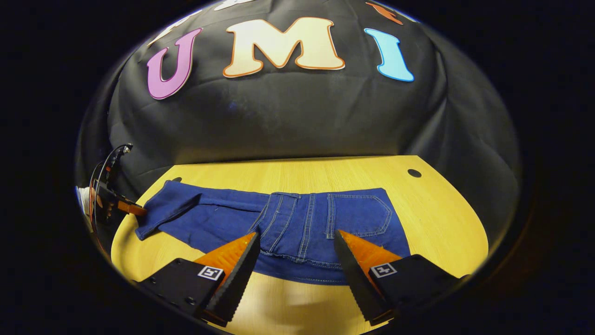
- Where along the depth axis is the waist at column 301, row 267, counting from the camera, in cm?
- 17.7 cm
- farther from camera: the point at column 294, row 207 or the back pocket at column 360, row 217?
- the point at column 294, row 207
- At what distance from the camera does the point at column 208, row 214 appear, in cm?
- 28.9 cm
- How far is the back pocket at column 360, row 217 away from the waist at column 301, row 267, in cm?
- 14.4 cm
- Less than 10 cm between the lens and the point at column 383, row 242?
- no
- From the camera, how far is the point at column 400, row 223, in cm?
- 21.3 cm
